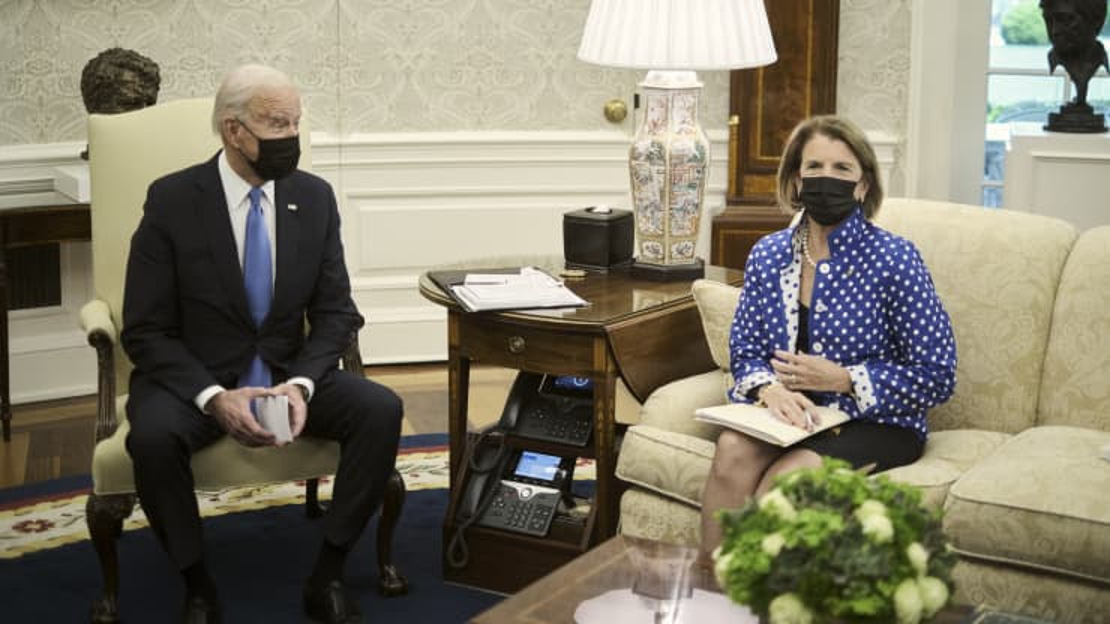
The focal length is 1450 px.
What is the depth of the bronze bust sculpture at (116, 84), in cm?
419.1
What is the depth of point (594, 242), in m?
3.572
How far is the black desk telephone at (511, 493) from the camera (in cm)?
329.5
